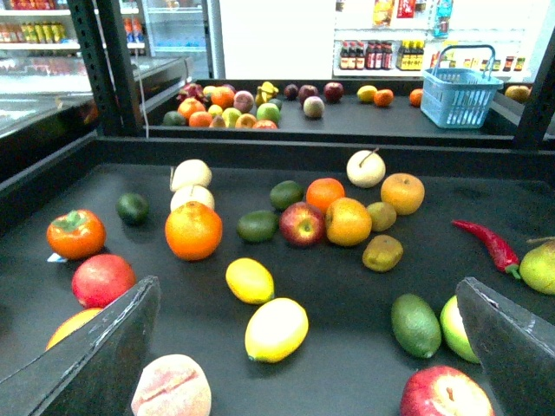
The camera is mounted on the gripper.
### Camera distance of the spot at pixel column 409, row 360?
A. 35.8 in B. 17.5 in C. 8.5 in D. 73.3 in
B

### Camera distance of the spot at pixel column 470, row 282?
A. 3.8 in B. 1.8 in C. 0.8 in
A

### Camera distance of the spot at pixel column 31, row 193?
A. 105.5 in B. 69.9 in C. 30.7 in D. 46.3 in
C

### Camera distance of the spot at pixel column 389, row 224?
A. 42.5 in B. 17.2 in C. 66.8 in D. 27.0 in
D

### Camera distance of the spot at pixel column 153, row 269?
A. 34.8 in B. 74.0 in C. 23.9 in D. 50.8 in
C

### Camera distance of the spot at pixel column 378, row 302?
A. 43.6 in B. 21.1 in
B

